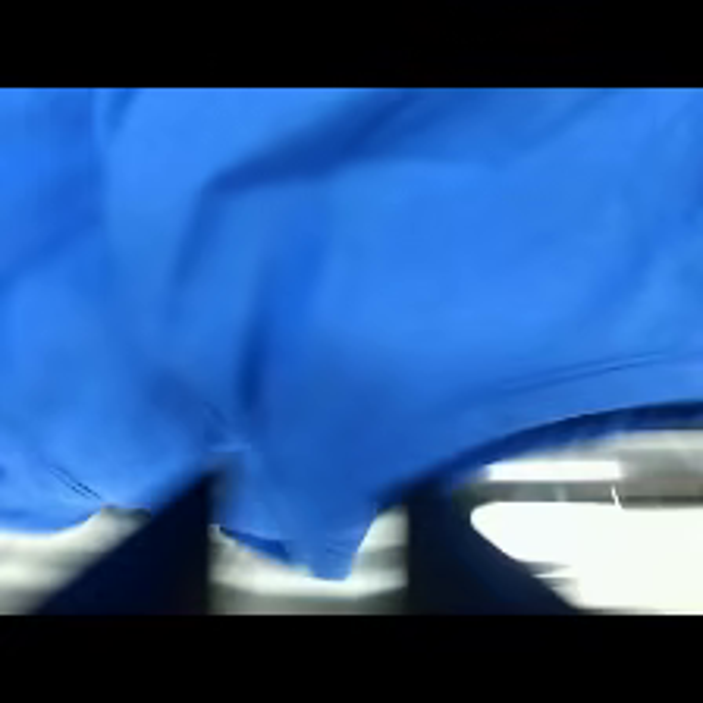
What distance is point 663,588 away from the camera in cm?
22.0
